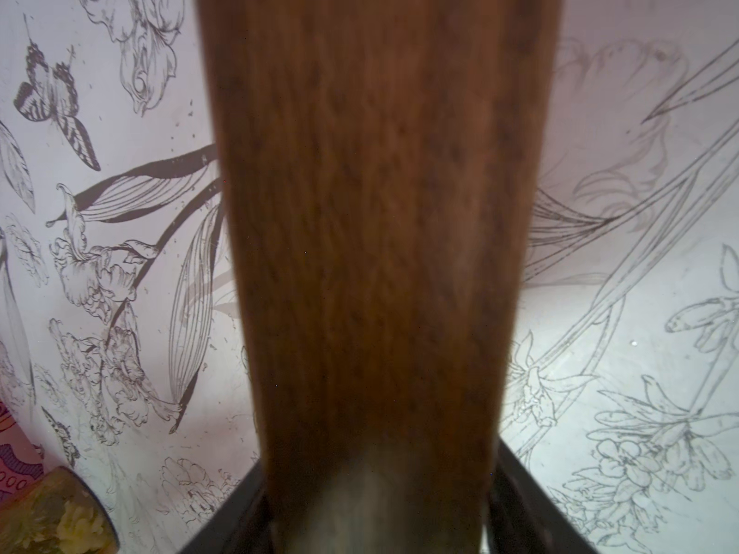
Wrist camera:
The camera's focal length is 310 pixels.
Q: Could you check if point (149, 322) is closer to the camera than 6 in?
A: no
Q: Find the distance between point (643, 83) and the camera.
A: roughly 88 mm
